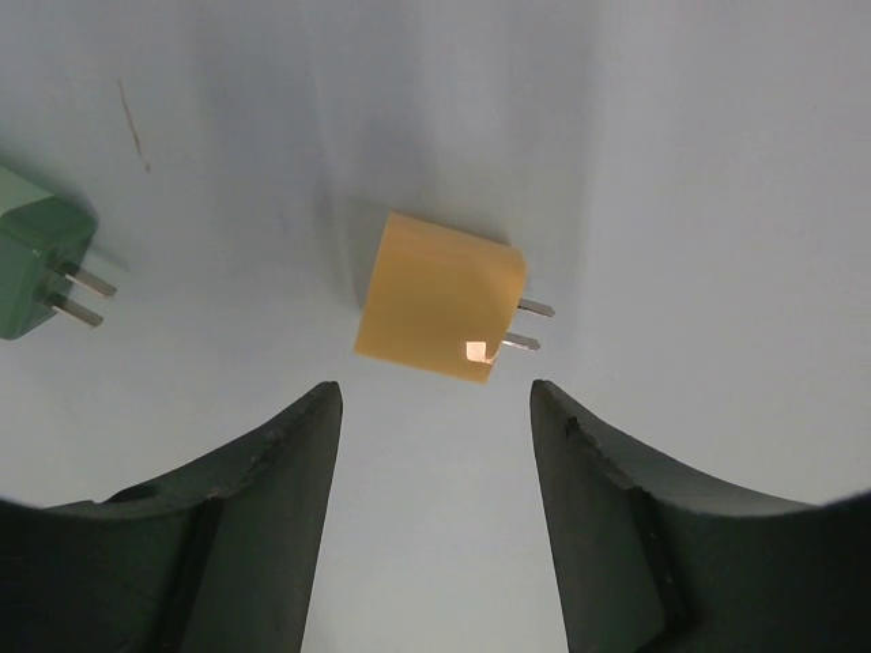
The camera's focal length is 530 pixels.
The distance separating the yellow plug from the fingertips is 3 cm.
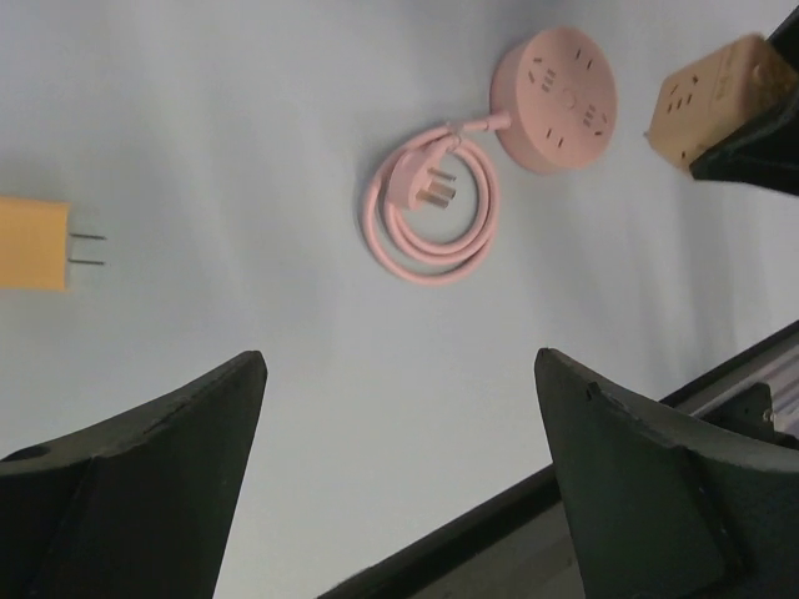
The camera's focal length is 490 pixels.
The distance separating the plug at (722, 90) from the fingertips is 25 cm.
